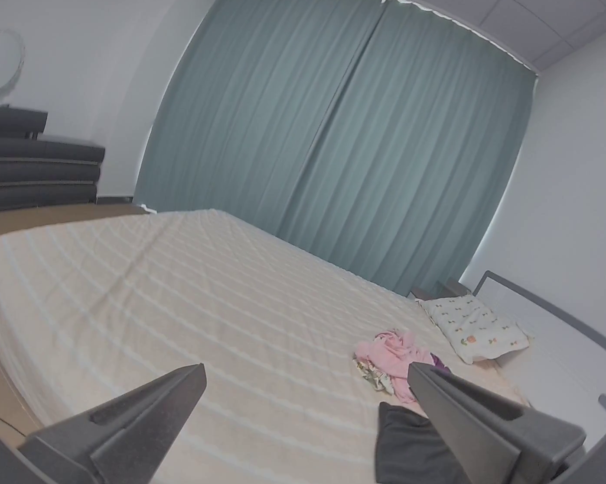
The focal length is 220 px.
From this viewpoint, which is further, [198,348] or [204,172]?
[204,172]

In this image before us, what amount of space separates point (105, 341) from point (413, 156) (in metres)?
2.024

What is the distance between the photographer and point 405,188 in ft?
5.546

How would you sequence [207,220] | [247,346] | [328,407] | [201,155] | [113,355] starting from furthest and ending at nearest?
[201,155], [207,220], [247,346], [328,407], [113,355]

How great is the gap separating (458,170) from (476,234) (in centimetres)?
56.5

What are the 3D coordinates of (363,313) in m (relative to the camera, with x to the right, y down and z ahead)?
(0.272, 0.318, 0.951)

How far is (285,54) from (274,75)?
22.7 cm

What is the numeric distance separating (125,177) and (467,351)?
3094 mm

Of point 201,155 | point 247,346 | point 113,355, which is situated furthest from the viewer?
point 201,155

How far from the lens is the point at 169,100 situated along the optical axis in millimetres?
1914

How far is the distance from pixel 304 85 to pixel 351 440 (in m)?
2.178

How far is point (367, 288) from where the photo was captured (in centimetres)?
133.4

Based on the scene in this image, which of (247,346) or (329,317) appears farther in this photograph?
(329,317)

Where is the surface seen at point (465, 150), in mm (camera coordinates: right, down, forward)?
(1333, -775, 1548)

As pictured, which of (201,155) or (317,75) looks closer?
(317,75)

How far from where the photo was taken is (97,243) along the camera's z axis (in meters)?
0.561

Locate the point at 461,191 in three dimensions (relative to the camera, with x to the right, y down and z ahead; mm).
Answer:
(1301, -439, 1611)

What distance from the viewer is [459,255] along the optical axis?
5.572 ft

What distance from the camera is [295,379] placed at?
45.4 cm

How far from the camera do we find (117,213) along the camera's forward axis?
1.767 meters

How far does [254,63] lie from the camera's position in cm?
171.9

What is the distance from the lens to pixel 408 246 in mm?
1760

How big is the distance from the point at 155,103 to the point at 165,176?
786 millimetres
